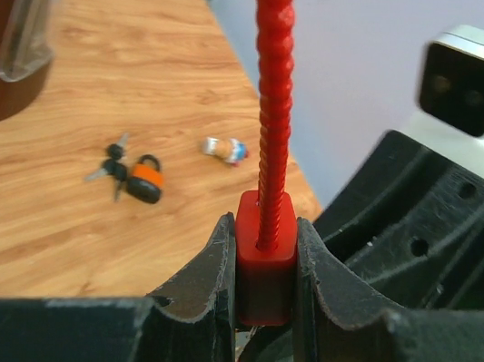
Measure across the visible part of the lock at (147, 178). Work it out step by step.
Actual span ≈ 4.2 cm
Edge pixels: (133, 171), (162, 185)
Span in the image = √((162 - 133)² + (185 - 171)²) = 32 px
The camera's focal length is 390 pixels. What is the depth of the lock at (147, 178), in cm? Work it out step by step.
Depth = focal length · actual span / span in the image = 390 · 4.2 / 32 = 51.2 cm
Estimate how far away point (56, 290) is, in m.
0.40
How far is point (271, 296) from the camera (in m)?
0.12
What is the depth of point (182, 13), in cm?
79.2
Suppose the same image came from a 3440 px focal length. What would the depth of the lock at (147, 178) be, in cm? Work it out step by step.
Depth = focal length · actual span / span in the image = 3440 · 4.2 / 32 = 451.5 cm
